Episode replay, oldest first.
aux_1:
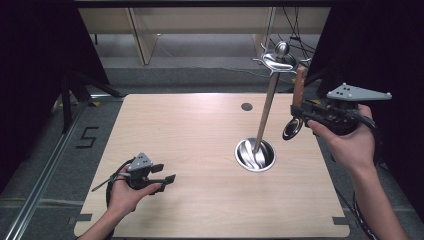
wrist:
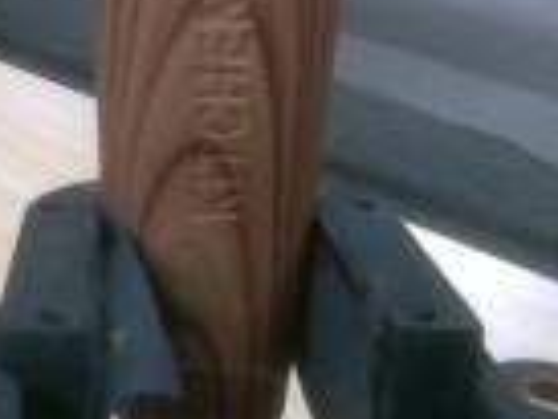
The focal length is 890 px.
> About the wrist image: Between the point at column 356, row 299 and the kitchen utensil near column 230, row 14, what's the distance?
2.9 centimeters
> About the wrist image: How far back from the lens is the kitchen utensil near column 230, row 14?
8.3 centimeters
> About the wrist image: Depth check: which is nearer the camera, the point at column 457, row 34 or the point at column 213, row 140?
the point at column 213, row 140
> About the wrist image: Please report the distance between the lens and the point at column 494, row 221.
170.4 centimeters
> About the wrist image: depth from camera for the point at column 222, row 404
9.9 centimeters
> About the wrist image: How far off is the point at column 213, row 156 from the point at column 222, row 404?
2.9 centimeters
